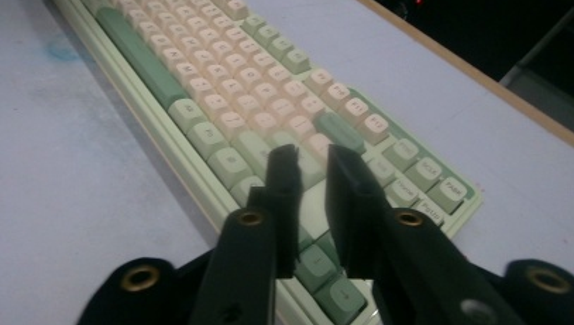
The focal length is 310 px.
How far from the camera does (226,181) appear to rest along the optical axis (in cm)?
16.8

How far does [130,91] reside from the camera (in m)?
0.201

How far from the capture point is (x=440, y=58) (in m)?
0.410

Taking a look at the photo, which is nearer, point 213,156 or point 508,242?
point 213,156

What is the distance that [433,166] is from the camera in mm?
197

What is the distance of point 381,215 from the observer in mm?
74

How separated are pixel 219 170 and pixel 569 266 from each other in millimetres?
267

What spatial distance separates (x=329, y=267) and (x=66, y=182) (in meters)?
0.149

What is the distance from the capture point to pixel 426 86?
0.350 m

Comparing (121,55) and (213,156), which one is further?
(121,55)

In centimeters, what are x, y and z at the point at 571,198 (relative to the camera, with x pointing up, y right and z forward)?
(-3.4, 26.9, 28.7)

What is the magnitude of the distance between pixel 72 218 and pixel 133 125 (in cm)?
7.3

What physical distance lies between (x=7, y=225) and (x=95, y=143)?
0.203ft

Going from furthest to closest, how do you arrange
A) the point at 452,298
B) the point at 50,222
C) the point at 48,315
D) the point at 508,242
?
the point at 508,242 > the point at 50,222 > the point at 48,315 > the point at 452,298

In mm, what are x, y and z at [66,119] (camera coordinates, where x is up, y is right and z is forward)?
(28, -142, 196)

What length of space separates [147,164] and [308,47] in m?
0.227

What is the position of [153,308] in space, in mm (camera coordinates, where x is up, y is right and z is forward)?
(-24, -22, 51)

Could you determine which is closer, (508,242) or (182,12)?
(508,242)

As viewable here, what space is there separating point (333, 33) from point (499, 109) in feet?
0.718

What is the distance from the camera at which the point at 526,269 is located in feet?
0.199

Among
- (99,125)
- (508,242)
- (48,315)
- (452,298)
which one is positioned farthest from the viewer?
(508,242)

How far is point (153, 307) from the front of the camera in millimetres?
51

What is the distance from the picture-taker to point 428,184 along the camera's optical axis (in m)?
0.193
